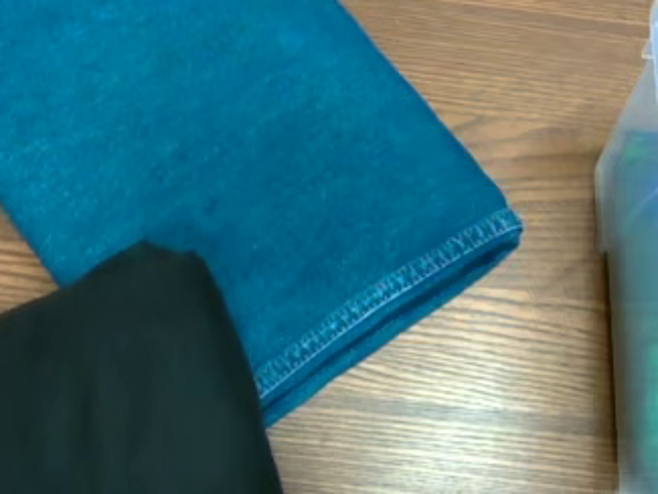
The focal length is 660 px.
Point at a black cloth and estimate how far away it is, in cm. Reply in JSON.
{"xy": [108, 401], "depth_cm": 29.3}
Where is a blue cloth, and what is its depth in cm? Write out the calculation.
Location: (177, 108)
Edges: (57, 282), (359, 30)
Span in pixels = sqrt((359 - 57)^2 + (282 - 30)^2) = 393 px
Real span ≈ 21.9 cm
Depth = focal length * real span / span in pixels = 660 * 21.9 / 393 = 36.8 cm
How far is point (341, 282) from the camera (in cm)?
33.6
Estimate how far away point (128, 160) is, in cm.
35.6
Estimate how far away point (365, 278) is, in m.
0.336
